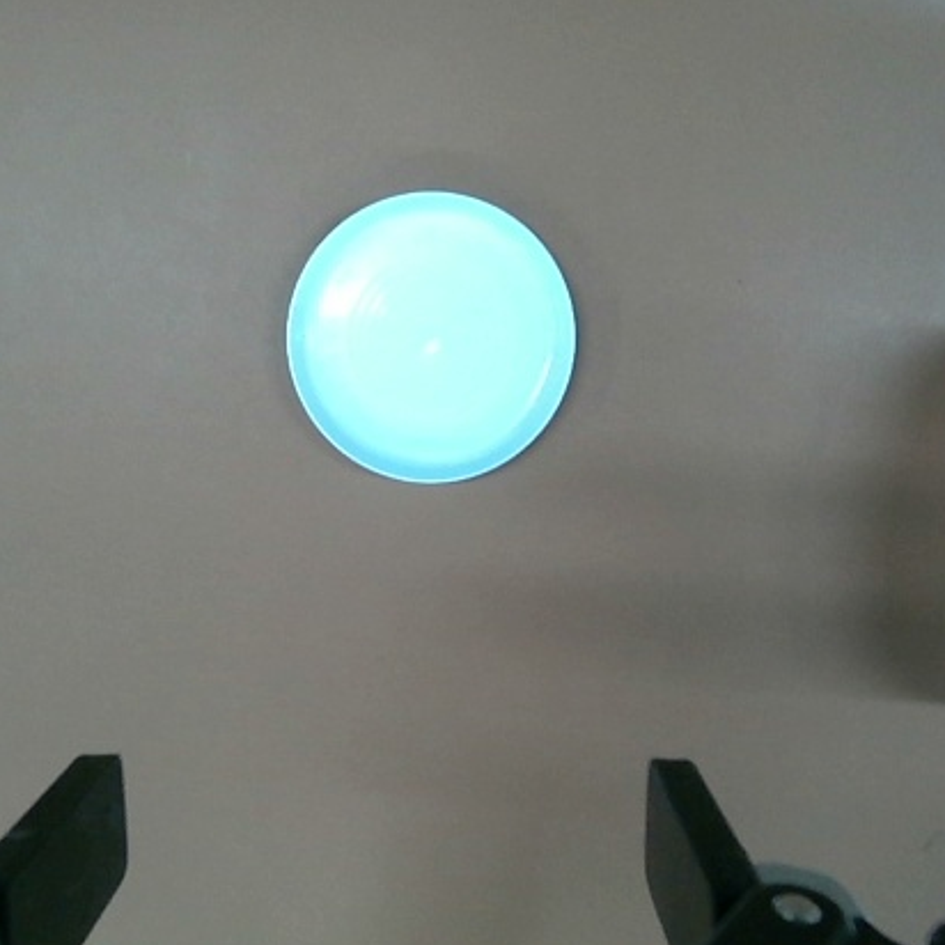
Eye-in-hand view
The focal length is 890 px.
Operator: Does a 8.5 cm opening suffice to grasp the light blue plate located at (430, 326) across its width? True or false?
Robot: False
